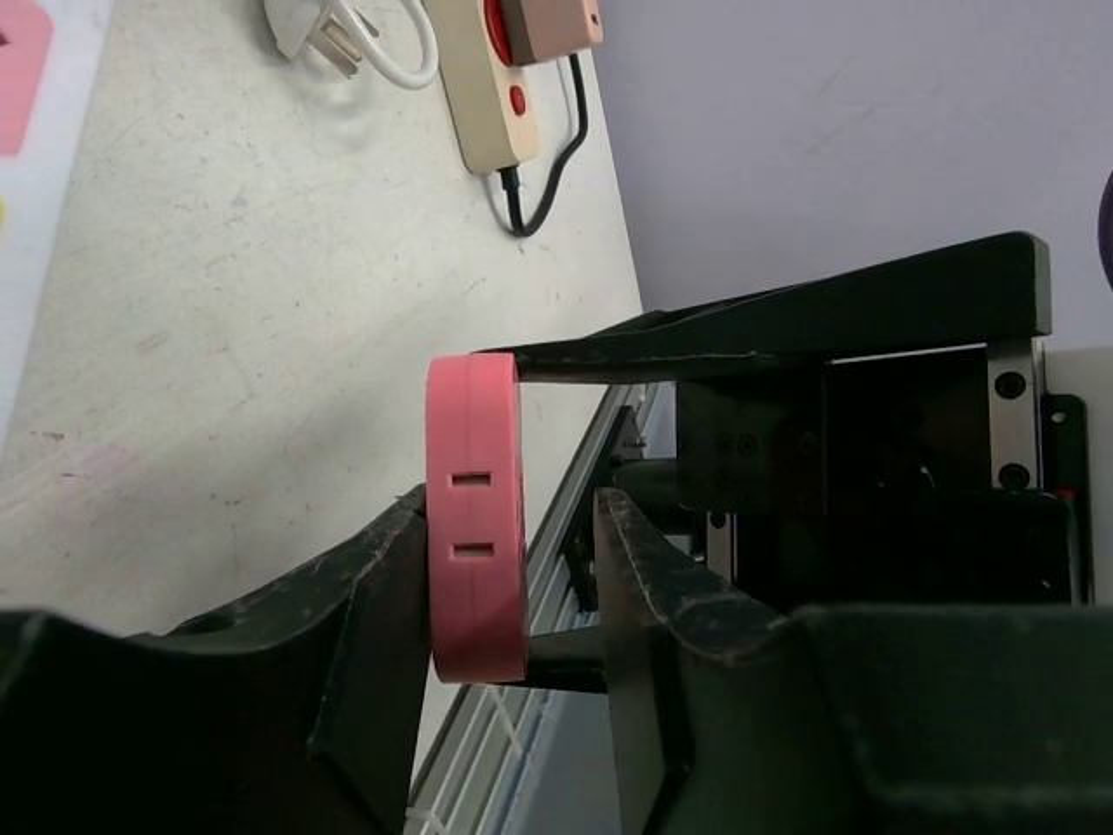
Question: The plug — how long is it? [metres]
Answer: 0.062 m

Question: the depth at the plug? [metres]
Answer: 0.126 m

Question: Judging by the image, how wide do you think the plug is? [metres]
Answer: 0.018 m

